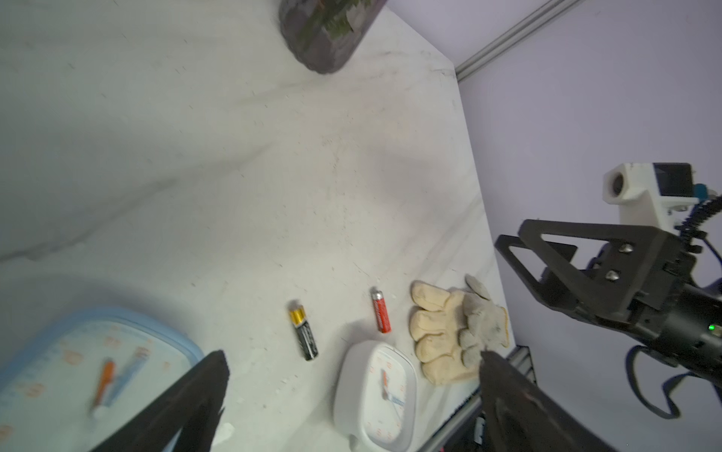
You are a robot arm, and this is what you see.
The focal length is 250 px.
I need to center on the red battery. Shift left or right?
right
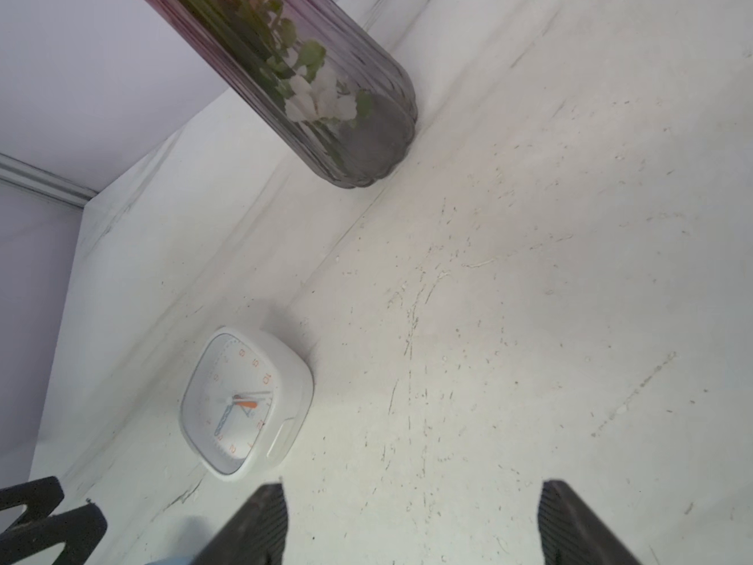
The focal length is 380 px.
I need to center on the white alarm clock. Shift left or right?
left
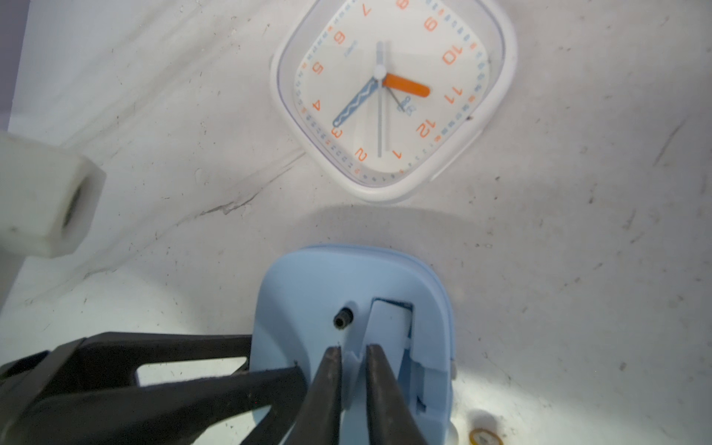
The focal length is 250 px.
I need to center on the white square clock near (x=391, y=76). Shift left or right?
right
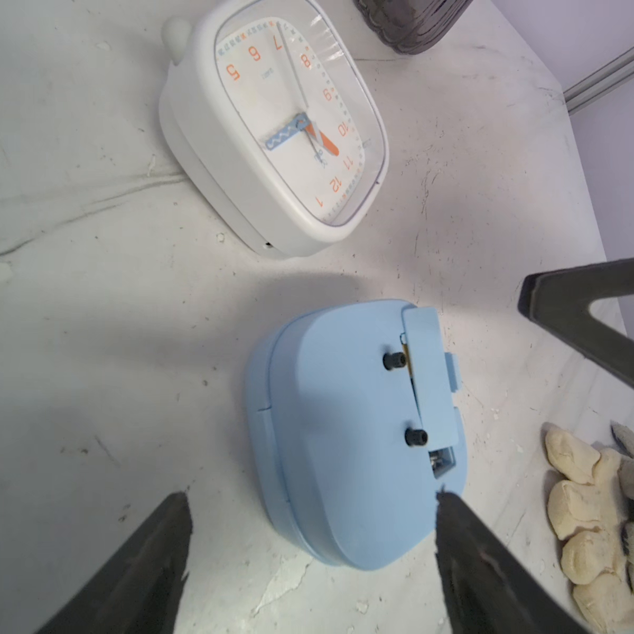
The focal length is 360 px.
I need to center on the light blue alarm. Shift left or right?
right
